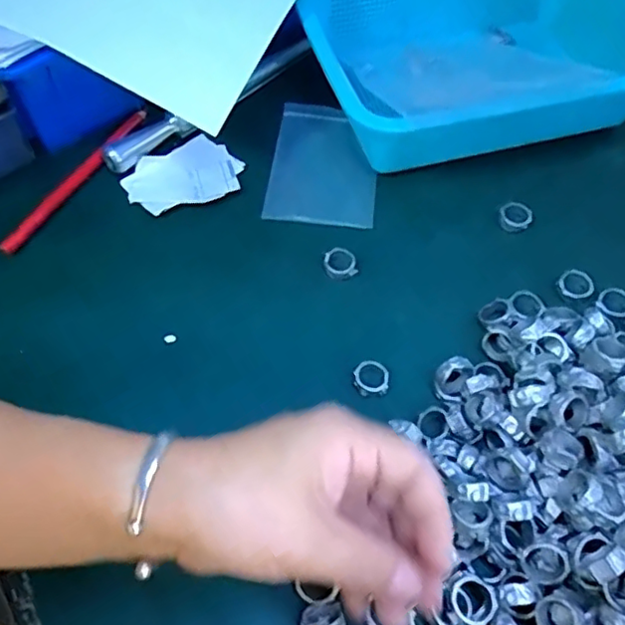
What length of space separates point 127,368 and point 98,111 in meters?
0.211

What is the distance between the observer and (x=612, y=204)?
0.458m

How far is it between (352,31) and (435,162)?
0.136 meters

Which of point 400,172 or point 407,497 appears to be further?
point 400,172

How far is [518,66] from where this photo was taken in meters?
0.462

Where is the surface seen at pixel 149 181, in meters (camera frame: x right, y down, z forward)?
(-0.121, -0.097, 0.458)

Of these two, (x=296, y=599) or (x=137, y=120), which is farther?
(x=137, y=120)

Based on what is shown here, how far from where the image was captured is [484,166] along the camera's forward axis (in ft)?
1.530

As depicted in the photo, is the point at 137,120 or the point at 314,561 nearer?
the point at 314,561

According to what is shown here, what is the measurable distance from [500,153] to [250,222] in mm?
199

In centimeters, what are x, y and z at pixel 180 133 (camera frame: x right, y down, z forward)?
(-10.2, -13.8, 47.6)

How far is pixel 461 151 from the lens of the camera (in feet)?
1.483

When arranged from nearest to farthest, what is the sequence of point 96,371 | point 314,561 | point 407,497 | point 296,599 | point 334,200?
point 314,561, point 407,497, point 296,599, point 96,371, point 334,200

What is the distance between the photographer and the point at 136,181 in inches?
18.03

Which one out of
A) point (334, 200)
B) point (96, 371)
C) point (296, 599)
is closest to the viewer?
point (296, 599)

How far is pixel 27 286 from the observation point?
1.355ft

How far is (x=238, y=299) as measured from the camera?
1.350 ft

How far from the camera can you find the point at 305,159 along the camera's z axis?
0.470 m

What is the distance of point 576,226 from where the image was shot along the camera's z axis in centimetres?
44.8

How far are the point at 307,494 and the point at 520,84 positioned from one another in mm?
341

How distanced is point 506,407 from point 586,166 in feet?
0.762

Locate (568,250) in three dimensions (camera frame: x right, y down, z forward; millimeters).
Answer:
(182, -44, 437)

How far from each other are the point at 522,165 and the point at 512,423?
223 millimetres
